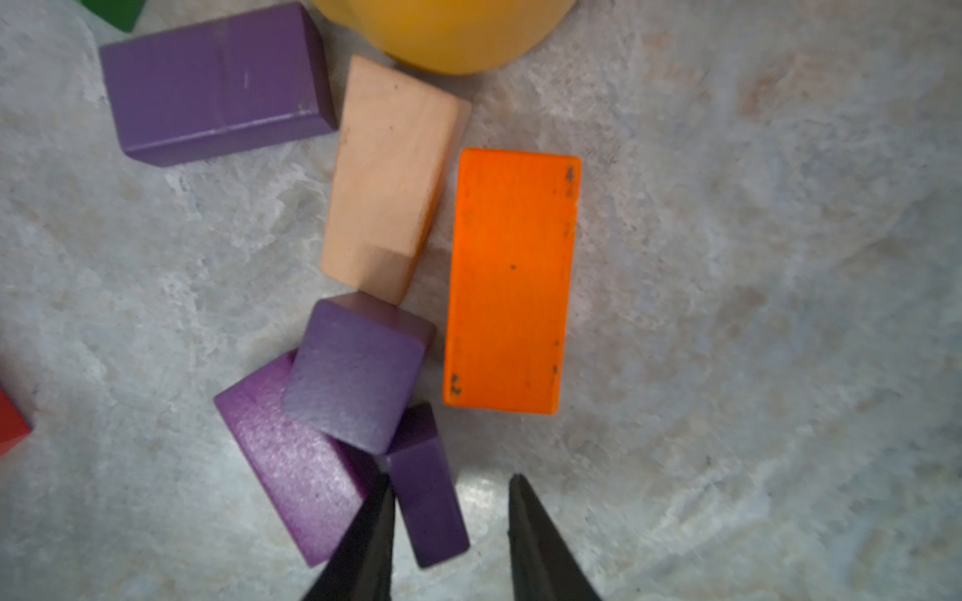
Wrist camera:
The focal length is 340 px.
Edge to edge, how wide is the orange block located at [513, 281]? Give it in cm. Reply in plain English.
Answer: A gripper closing on the orange block located at [513, 281] needs an opening of about 3.2 cm.
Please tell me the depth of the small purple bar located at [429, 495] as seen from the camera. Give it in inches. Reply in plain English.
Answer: The camera is separated from the small purple bar located at [429, 495] by 3.8 in.
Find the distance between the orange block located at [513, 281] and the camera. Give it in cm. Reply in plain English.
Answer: The distance between the lens and the orange block located at [513, 281] is 9.0 cm.
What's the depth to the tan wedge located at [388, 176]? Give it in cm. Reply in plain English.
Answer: The tan wedge located at [388, 176] has a depth from the camera of 9.9 cm.
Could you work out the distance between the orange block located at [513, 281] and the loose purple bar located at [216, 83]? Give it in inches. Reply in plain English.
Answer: A string stretched from the orange block located at [513, 281] to the loose purple bar located at [216, 83] would measure 3.9 in.
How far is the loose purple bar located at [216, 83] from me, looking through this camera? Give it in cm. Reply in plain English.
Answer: Measured from the camera, the loose purple bar located at [216, 83] is 9.6 cm away.
